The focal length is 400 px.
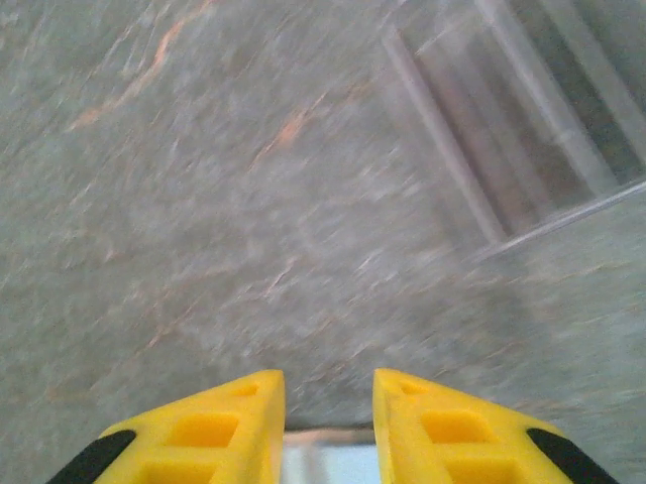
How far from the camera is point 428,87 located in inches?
7.53

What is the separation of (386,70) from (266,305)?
0.14m

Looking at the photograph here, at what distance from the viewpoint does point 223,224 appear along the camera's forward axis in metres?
0.24

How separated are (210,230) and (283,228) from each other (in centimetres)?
5.0

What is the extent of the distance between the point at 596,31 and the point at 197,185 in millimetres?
217

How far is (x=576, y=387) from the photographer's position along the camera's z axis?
167 mm

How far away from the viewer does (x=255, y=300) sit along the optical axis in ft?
0.75

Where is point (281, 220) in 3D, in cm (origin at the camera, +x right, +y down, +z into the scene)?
(-2.6, -1.0, 22.2)

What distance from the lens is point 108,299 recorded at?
273 mm

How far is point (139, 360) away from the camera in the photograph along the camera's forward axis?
0.858 ft

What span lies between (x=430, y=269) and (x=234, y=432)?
14.3 centimetres

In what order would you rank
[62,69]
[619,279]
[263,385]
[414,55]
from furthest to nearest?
1. [62,69]
2. [414,55]
3. [619,279]
4. [263,385]

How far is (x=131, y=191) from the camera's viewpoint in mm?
265

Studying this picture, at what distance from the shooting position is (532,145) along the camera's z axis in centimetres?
17.4

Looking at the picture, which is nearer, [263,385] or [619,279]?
[263,385]

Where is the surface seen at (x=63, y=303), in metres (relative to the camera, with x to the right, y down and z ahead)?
(-0.197, 0.048, 0.291)

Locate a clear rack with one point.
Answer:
(525,151)
